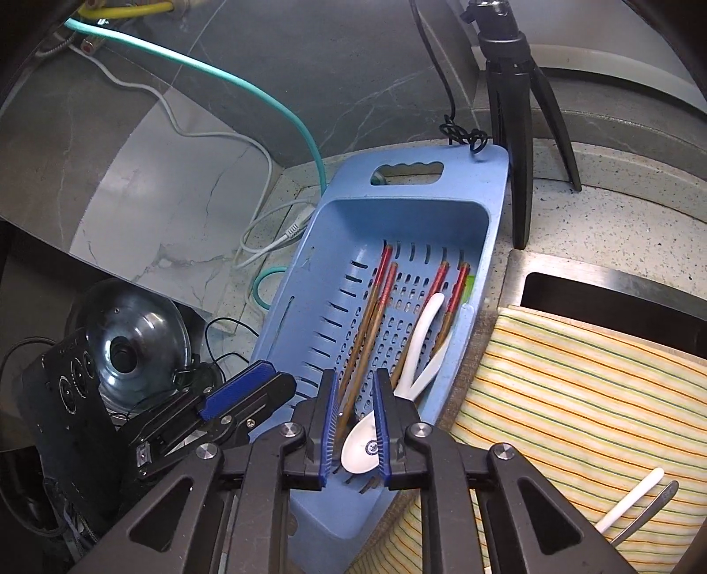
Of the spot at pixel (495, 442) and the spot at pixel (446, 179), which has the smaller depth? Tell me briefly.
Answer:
That would be the spot at pixel (495, 442).
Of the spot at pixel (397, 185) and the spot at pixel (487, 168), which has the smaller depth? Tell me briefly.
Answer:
That would be the spot at pixel (487, 168).
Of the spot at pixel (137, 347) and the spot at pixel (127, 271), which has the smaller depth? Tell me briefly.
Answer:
That would be the spot at pixel (127, 271).
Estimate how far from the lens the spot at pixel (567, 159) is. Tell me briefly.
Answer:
I'd estimate 0.159 m.
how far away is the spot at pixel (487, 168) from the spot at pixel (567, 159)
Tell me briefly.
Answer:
Straight line: 0.092 m.
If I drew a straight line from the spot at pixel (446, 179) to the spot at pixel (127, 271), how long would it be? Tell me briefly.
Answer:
0.415 m
